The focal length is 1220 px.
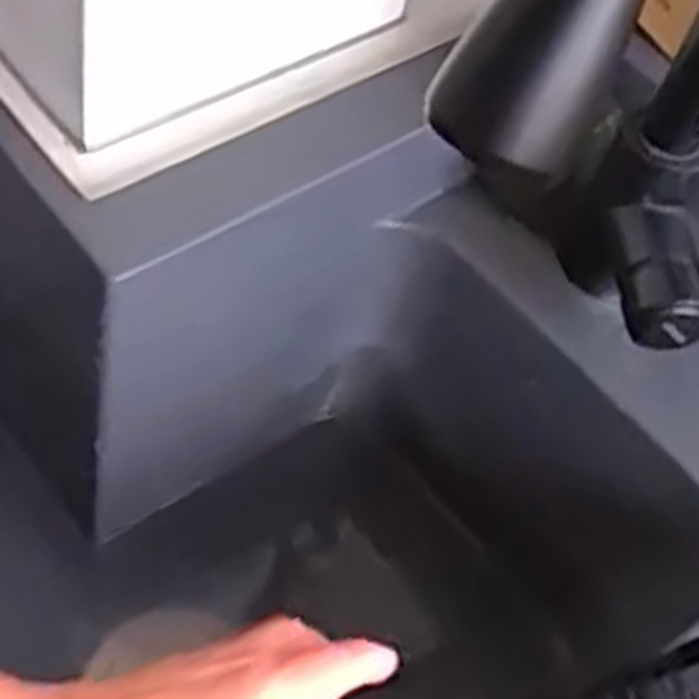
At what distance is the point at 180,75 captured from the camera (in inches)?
23.57

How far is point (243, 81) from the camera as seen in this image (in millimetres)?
623

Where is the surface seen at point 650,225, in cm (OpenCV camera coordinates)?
(14.0, -5.9, 57.9)

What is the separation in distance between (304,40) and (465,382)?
205mm

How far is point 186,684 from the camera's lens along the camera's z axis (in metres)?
0.406

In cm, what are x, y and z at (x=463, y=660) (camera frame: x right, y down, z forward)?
(6.1, 16.9, 69.9)

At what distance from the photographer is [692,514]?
0.591 metres

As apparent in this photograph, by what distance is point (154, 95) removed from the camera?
594 millimetres

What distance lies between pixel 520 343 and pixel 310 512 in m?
0.208

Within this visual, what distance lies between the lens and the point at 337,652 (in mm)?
455

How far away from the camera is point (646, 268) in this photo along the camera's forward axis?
56.7cm

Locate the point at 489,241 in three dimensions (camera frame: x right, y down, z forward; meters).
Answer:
(0.074, -0.059, 0.657)

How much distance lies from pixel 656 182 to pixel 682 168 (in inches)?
0.53

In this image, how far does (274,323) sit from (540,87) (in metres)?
0.325

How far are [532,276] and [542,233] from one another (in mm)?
28

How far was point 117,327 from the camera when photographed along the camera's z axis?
22.34 inches

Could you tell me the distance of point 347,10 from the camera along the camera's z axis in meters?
0.637
